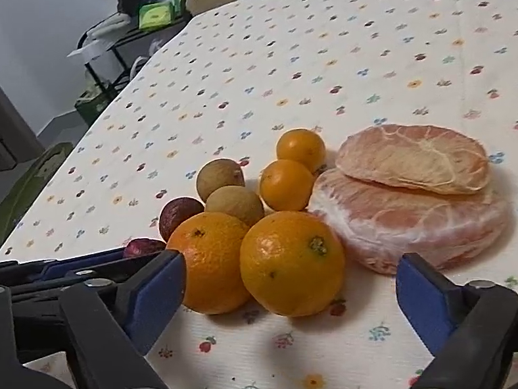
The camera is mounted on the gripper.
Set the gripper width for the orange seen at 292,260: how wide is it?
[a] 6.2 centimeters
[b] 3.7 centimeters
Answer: b
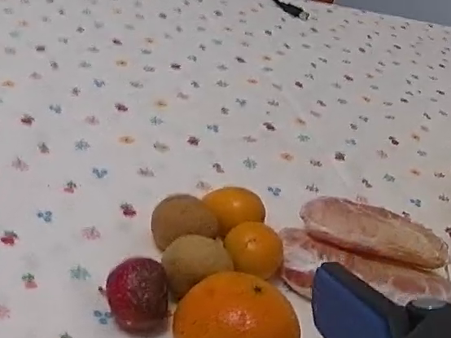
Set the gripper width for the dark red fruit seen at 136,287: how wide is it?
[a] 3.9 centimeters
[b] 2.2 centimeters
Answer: b
